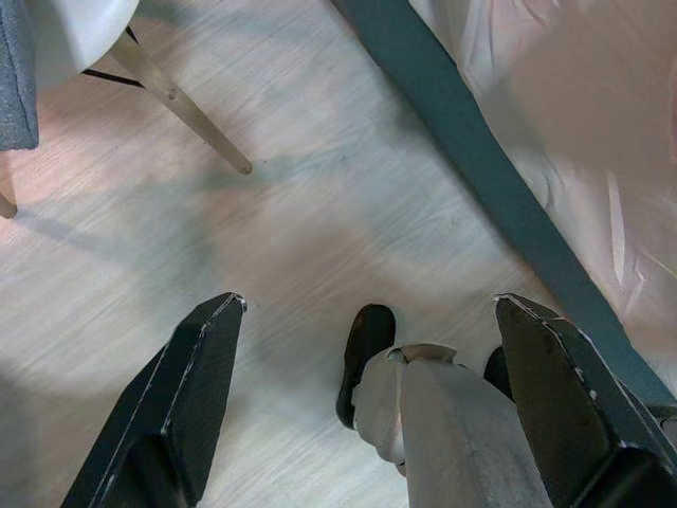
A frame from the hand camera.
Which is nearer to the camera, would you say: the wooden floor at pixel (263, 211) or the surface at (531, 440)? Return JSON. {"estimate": "surface at (531, 440)"}
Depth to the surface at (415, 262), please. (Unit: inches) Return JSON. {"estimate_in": 26.6}
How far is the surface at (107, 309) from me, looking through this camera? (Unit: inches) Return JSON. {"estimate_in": 25.6}
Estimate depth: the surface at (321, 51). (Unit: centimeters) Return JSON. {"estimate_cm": 69.1}
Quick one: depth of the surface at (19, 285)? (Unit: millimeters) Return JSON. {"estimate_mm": 649}
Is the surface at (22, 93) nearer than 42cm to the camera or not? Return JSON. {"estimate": true}
